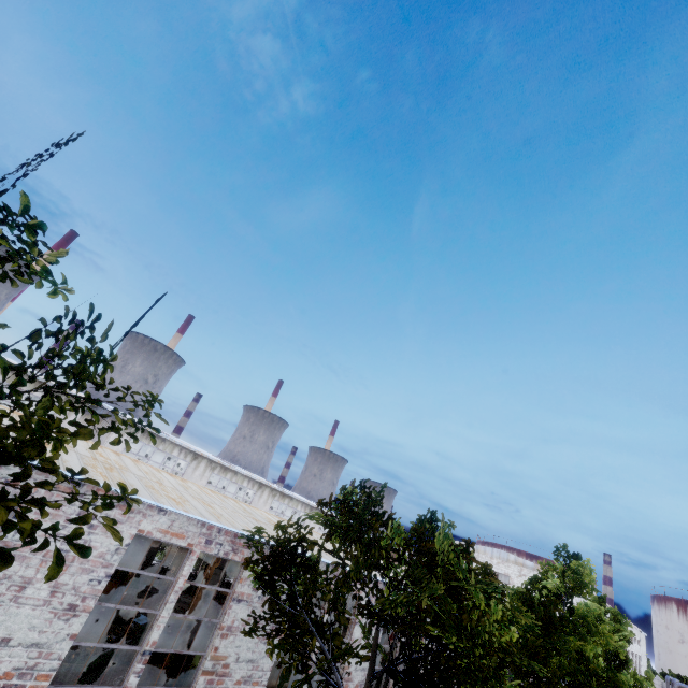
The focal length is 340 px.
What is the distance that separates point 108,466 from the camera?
10.6 m

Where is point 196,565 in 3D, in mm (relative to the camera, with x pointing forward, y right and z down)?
(28688, -12327, 18512)

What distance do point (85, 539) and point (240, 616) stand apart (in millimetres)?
5349

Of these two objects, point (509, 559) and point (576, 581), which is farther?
point (509, 559)

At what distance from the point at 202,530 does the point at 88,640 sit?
7082mm

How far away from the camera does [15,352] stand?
3.84 meters

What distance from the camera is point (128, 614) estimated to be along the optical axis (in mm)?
15047

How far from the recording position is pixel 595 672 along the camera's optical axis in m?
12.8

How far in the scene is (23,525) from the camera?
1924 mm

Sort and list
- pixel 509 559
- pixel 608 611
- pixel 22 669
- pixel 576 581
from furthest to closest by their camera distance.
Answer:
pixel 509 559 > pixel 608 611 > pixel 576 581 > pixel 22 669

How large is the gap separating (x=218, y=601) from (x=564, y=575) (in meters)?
19.7

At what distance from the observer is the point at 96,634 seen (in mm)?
12461

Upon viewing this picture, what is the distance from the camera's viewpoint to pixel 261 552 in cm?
759

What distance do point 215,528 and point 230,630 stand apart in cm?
309

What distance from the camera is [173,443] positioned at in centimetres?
3044

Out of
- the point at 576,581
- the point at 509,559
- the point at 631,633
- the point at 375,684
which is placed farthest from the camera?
the point at 509,559

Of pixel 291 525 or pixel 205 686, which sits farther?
pixel 205 686

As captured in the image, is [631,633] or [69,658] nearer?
[69,658]

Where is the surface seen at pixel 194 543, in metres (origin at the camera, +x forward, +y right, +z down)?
(9.79, -4.27, 5.67)

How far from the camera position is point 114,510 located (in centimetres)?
853

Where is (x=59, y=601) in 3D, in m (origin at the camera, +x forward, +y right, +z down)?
(7.65, -6.33, 5.73)

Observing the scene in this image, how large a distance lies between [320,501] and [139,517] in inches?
186

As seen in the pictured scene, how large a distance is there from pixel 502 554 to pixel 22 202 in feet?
198
